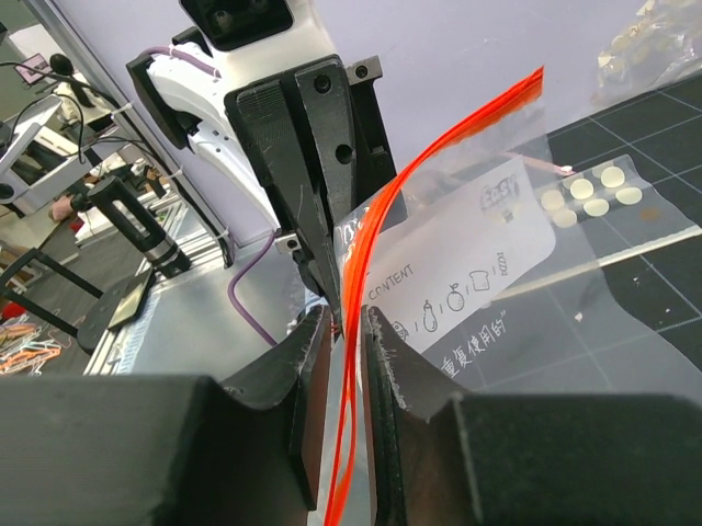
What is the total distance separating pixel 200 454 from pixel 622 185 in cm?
65.4

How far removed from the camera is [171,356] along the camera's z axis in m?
0.715

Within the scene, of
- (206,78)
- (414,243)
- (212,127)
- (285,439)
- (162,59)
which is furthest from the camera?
(212,127)

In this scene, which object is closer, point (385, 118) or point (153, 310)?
point (385, 118)

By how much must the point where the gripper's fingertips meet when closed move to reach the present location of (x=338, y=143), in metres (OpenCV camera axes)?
(-0.004, -0.071, 0.042)

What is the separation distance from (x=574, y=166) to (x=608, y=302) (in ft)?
0.886

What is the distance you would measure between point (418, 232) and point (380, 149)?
68 millimetres

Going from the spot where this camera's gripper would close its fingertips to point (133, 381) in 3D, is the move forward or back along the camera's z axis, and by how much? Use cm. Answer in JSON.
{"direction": "back", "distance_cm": 11.5}

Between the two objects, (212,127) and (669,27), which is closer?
(212,127)

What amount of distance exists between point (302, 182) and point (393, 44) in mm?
584

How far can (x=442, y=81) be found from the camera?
0.719 metres

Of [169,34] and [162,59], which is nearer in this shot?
[162,59]

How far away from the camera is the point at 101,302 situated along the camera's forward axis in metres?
1.289

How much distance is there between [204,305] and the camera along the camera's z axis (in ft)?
2.584

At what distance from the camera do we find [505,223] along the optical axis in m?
0.186

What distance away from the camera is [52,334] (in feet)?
8.892

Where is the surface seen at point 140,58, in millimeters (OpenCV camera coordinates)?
(-236, -227, 473)

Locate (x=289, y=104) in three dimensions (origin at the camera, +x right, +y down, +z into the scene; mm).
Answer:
(-29, -72, 194)

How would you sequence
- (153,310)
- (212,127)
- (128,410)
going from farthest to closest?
(153,310) > (212,127) > (128,410)

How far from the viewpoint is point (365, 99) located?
21.2 cm

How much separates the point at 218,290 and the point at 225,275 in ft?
0.136

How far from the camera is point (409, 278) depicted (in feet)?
0.561

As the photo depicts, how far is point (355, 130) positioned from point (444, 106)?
0.602 meters

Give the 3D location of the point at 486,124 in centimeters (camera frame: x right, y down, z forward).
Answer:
(5.6, -5.8, 17.9)

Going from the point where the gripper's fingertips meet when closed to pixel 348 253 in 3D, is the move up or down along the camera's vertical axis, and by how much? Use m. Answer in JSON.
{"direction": "up", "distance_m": 0.021}

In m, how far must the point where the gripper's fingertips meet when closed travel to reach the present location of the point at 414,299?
0.034

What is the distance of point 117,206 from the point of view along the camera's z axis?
0.831m
